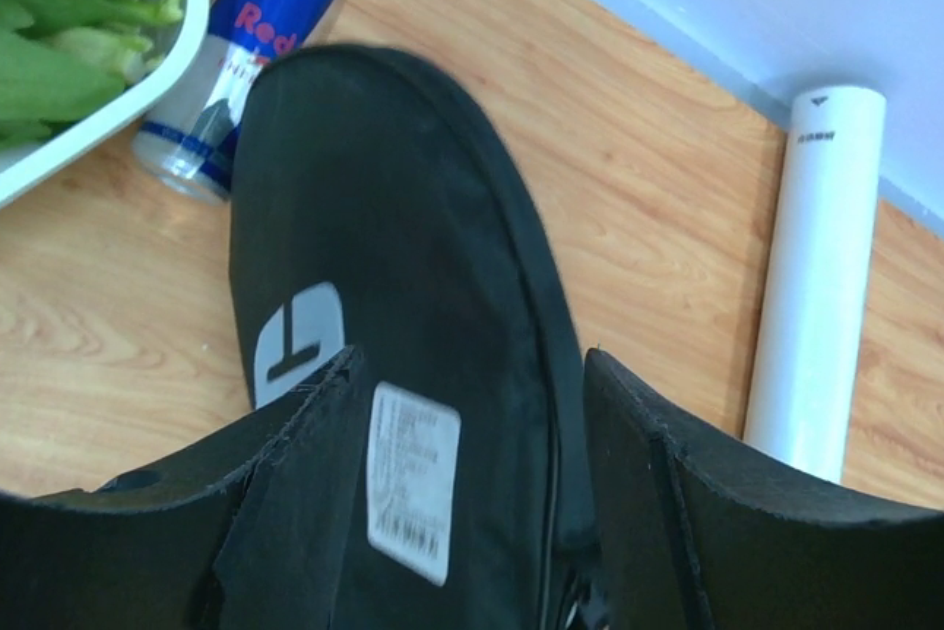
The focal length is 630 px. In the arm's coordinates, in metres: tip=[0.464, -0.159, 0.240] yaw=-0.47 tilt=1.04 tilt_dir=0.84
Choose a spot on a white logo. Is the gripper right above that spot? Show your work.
White logo: pixel (303, 331)
Going straight down, the gripper lands at: (410, 355)
Offset right in the picture ≈ -0.024 m
Offset up in the picture ≈ 0.008 m
Picture right, in the arm's axes = (cos(yaw), sin(yaw)) = (cos(-0.47), sin(-0.47)) = (0.892, -0.453)
Picture up, in the arm's axes = (-sin(yaw), cos(yaw)) = (0.453, 0.892)
Move = offset right × picture right + offset up × picture up = -0.024 × (0.892, -0.453) + 0.008 × (0.453, 0.892) = (-0.018, 0.018) m
New position = tip + move = (0.464, -0.159) + (-0.018, 0.018) = (0.446, -0.141) m
Length of the move = √((-0.018)² + 0.018²) = 0.025 m
Lined up (within 0.02 m)? 0.025 ≥ 0.02, so no
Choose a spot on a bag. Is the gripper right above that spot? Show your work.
Bag: pixel (393, 263)
Going straight down, the gripper lands at: (410, 355)
Offset right in the picture ≈ -0.004 m
Offset up in the picture ≈ 0.028 m
Picture right, in the arm's axes = (cos(yaw), sin(yaw)) = (cos(-0.47), sin(-0.47)) = (0.892, -0.453)
Picture up, in the arm's axes = (-sin(yaw), cos(yaw)) = (0.453, 0.892)
Move = offset right × picture right + offset up × picture up = -0.004 × (0.892, -0.453) + 0.028 × (0.453, 0.892) = (0.009, 0.027) m
New position = tip + move = (0.464, -0.159) + (0.009, 0.027) = (0.473, -0.132) m
Length of the move = √(0.009² + 0.027²) = 0.028 m
Lined up (within 0.02 m)? 0.028 ≥ 0.02, so no
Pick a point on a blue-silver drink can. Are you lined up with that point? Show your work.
Blue-silver drink can: pixel (273, 2)
Going straight down, the gripper lands at: (410, 355)
Offset right in the picture ≈ -0.034 m
Offset up in the picture ≈ 0.166 m
Picture right, in the arm's axes = (cos(yaw), sin(yaw)) = (cos(-0.47), sin(-0.47)) = (0.892, -0.453)
Picture up, in the arm's axes = (-sin(yaw), cos(yaw)) = (0.453, 0.892)
Move = offset right × picture right + offset up × picture up = -0.034 × (0.892, -0.453) + 0.166 × (0.453, 0.892) = (0.045, 0.163) m
New position = tip + move = (0.464, -0.159) + (0.045, 0.163) = (0.509, 0.004) m
Length of the move = √(0.045² + 0.163²) = 0.169 m
Lined up (within 0.02 m)? 0.169 ≥ 0.02, so no
